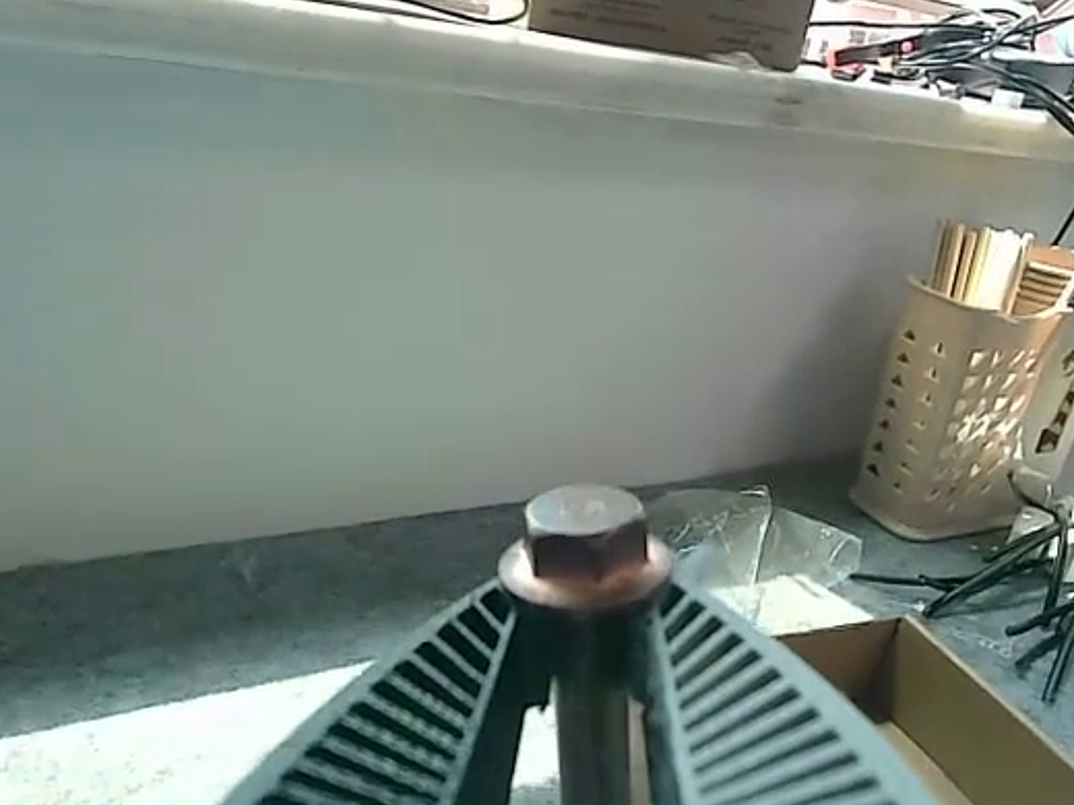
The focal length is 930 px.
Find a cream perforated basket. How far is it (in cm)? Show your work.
Location: (961, 370)
Edges: (924, 539), (980, 311)
Size in the image = √((980 - 924)² + (539 - 311)²) = 235 px
Real size ≈ 15.4 cm
Distance from the camera = focal length × real size / size in the image = 930 × 15.4 / 235 = 60.9 cm
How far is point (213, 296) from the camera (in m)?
0.442
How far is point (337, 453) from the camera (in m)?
0.508
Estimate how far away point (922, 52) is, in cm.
69.0
